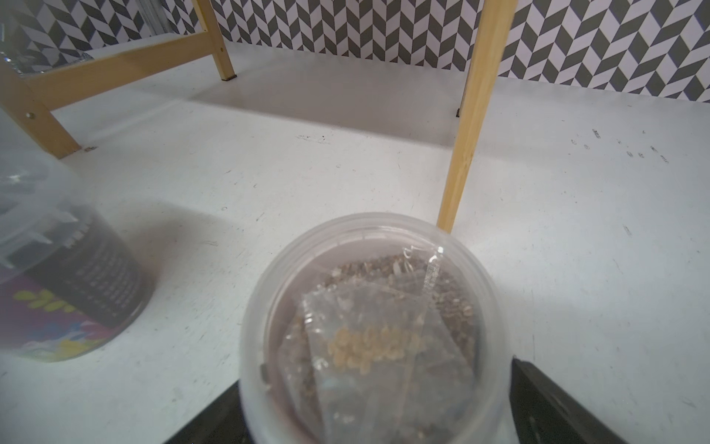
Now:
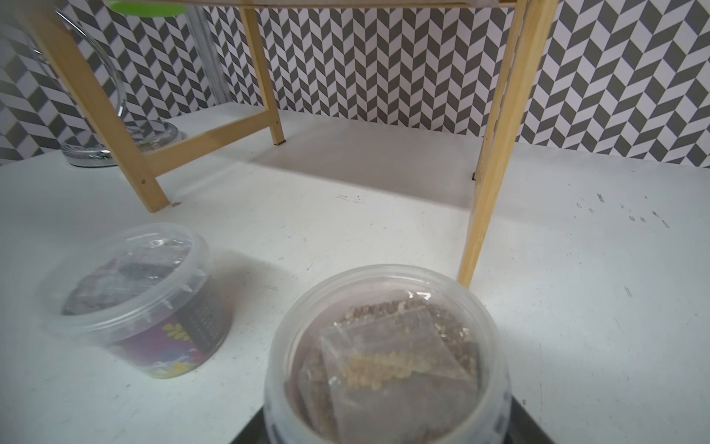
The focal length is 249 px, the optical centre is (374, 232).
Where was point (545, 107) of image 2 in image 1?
[539, 33]
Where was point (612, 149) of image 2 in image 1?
[608, 84]
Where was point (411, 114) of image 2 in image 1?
[387, 46]
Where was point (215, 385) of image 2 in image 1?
[128, 365]
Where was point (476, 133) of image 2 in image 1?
[461, 68]
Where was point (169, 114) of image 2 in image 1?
[89, 46]
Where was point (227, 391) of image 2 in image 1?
[144, 371]
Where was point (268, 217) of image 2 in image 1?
[211, 161]
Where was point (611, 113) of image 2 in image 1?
[611, 40]
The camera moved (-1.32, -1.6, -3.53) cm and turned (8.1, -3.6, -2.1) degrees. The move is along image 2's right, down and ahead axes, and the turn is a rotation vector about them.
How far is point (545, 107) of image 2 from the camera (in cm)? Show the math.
Same point in image 1: (539, 33)
Lens distortion: small, but non-square pixels can throw off triangulation
Depth by eye ~ 44.4 cm
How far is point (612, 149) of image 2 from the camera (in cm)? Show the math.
Same point in image 1: (608, 84)
Lens distortion: small, but non-square pixels can throw off triangulation
Depth by eye ~ 44.2 cm
